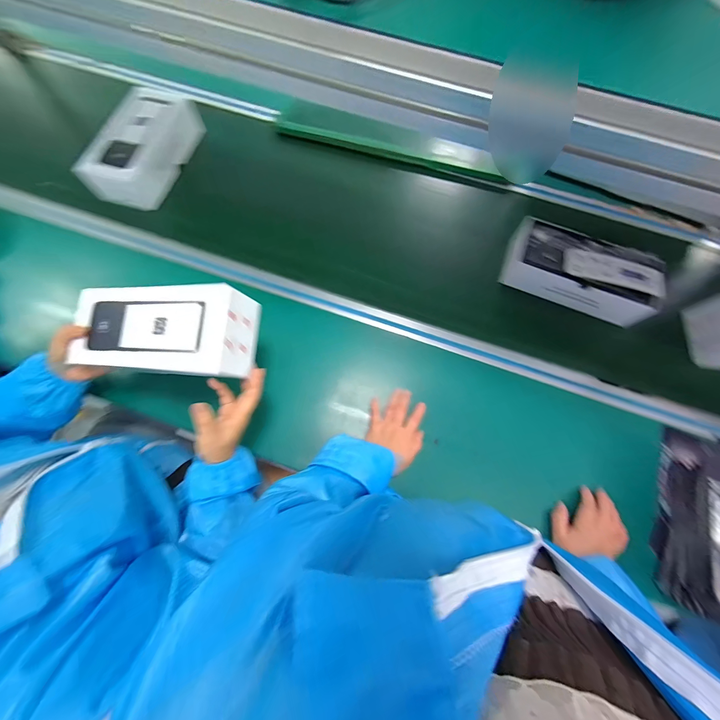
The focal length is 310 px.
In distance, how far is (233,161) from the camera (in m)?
0.764

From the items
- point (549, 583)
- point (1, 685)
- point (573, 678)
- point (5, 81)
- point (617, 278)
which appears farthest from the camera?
point (5, 81)

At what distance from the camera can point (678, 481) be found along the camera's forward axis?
1.699 feet

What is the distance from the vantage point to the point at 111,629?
337 millimetres

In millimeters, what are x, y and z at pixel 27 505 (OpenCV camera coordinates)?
(-371, 163, 341)

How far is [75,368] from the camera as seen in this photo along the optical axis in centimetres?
46.6

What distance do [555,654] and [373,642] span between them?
0.095 metres

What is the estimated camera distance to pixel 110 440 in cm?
47.2

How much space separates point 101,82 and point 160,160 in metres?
0.601

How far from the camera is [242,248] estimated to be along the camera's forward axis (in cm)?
81.9

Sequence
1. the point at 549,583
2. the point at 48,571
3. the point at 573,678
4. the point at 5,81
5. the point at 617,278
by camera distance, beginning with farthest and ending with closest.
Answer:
1. the point at 5,81
2. the point at 617,278
3. the point at 48,571
4. the point at 549,583
5. the point at 573,678

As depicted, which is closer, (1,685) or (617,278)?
(1,685)

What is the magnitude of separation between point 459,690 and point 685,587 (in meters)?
0.585

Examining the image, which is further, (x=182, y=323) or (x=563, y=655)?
(x=182, y=323)

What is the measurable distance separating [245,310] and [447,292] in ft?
1.710

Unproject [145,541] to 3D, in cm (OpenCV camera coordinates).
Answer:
(-30.2, 25.5, 43.0)

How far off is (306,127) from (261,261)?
1.138ft

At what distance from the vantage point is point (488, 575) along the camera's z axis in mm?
176

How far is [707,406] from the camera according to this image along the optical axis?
63.3 centimetres

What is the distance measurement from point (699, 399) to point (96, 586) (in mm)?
1052

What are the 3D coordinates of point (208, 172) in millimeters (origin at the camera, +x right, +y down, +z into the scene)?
(-372, -461, 751)

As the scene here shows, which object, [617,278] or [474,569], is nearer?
[474,569]

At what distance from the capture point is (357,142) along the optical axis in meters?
0.760
